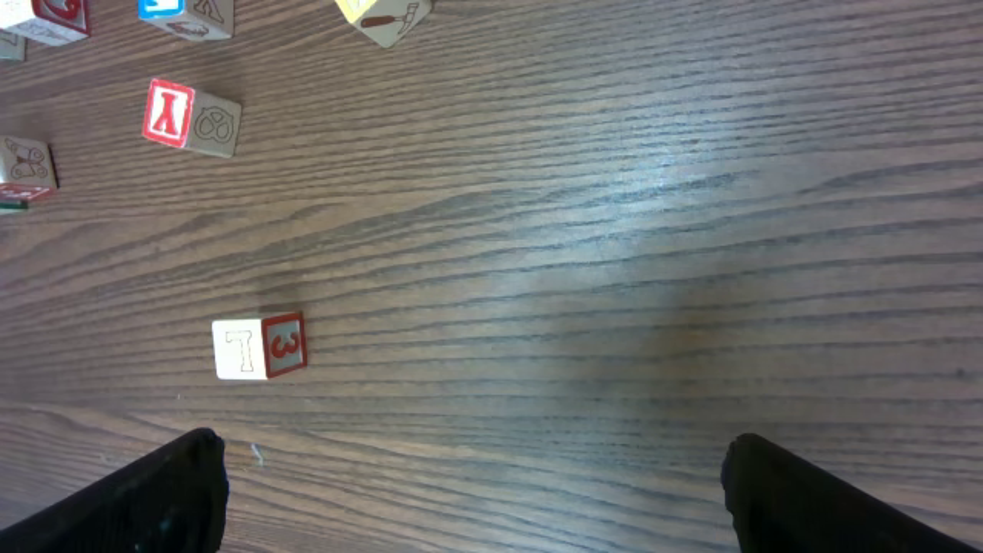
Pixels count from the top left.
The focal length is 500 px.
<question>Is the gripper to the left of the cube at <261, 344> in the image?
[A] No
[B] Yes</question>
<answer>[A]</answer>
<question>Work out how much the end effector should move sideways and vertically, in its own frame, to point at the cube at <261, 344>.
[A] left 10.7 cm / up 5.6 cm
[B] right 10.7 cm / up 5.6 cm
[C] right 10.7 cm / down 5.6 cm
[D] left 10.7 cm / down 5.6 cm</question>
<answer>[D]</answer>
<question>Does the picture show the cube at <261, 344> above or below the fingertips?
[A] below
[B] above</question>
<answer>[B]</answer>
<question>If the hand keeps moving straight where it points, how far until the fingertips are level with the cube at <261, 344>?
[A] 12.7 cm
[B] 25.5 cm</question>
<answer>[A]</answer>
